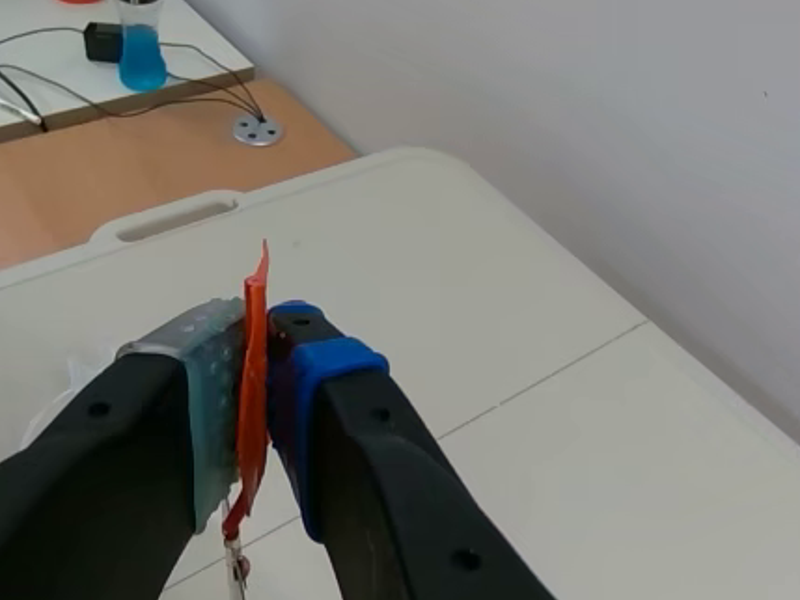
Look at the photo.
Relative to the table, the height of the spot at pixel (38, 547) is 32.6 centimetres.
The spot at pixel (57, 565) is 32.2 centimetres above the table.
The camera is 39.7 centimetres above the table.
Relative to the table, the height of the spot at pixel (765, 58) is 16.2 centimetres.
